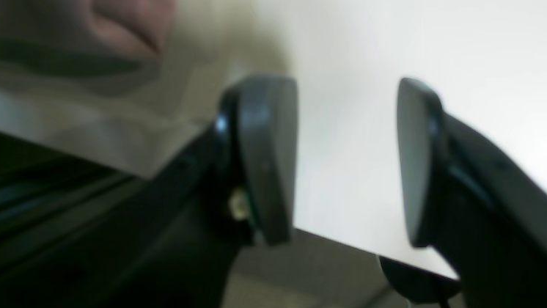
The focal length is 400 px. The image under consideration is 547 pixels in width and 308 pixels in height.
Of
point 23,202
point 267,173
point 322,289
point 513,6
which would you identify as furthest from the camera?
point 322,289

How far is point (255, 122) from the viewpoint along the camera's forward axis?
8.6 centimetres

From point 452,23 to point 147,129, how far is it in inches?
5.96

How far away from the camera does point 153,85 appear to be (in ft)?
0.660

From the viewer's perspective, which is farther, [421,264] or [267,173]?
[421,264]

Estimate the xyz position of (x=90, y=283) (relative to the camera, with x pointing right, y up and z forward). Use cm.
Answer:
(-2.4, -1.7, 6.0)

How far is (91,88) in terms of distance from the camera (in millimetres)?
210

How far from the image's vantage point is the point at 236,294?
104.3 centimetres

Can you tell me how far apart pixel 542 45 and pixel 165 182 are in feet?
0.532

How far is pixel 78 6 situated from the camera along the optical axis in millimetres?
190

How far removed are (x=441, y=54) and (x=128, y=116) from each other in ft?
0.492

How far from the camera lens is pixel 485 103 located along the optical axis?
16.5 centimetres

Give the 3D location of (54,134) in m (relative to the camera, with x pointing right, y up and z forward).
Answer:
(-0.106, 0.010, 0.220)

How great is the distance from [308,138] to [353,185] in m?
0.031

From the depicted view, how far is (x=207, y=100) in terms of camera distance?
0.645ft

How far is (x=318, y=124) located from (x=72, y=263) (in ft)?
0.438

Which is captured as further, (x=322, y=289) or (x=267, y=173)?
(x=322, y=289)

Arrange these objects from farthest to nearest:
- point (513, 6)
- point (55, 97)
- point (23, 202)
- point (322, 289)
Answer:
point (322, 289), point (23, 202), point (55, 97), point (513, 6)

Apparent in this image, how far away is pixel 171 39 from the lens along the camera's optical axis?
0.633ft

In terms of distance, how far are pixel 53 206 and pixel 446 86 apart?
31.8 cm

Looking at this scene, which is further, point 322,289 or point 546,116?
point 322,289

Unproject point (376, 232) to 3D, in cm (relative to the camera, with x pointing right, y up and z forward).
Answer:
(5.0, -3.8, 19.0)

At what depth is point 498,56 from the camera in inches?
6.29
